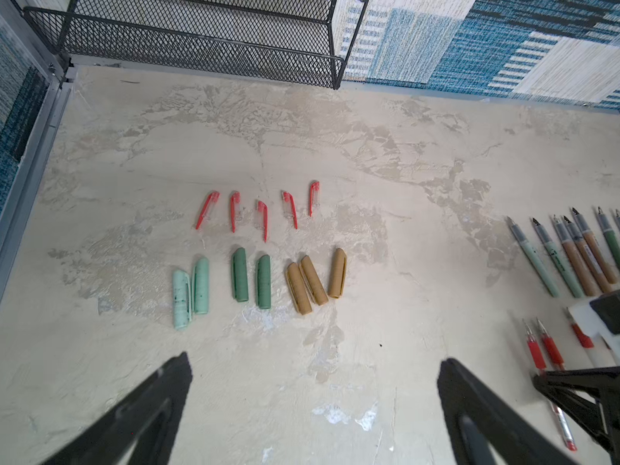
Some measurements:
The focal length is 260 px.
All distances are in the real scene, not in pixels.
A straight line from point <557, 55> to point <360, 45> would be forty centimetres long.
From point <434, 43> to point <100, 434> it is fifty-nine centimetres.
Between point <360, 45> and point <100, 434>, the greater distance from the camera belongs to point <360, 45>.
distance from point <243, 212> to point <427, 203> is roughly twenty-seven centimetres
Of point <130, 123> and point <557, 55>, the more remote from the camera is point <557, 55>.
